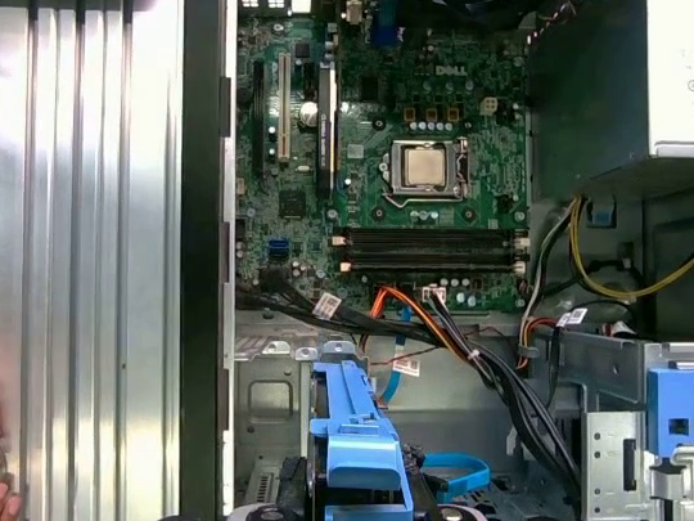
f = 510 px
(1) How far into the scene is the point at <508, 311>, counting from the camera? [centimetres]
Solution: ~43.6 cm
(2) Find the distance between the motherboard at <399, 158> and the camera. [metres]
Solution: ~0.423 m
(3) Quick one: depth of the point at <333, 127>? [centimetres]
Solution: ~35.4 cm
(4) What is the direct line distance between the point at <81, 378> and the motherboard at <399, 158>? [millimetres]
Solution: ~322 mm
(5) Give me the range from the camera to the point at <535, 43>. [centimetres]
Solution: ~44.2 cm
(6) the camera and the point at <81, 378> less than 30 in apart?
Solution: yes
